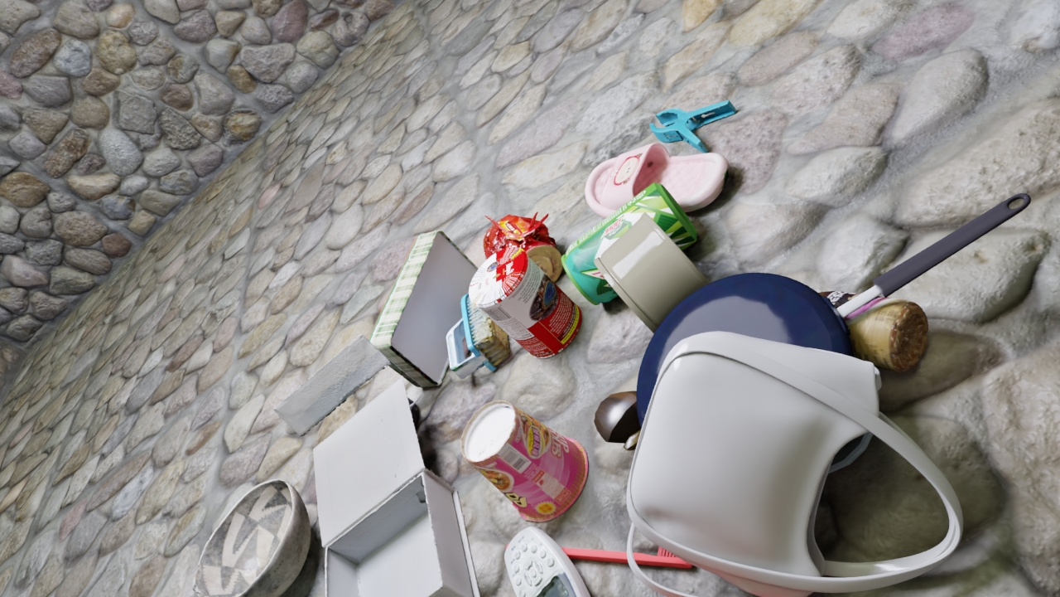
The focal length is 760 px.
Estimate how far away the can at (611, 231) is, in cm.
89.0
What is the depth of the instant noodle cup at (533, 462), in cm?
77.7
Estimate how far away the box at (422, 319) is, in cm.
106.8
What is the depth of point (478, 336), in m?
0.99
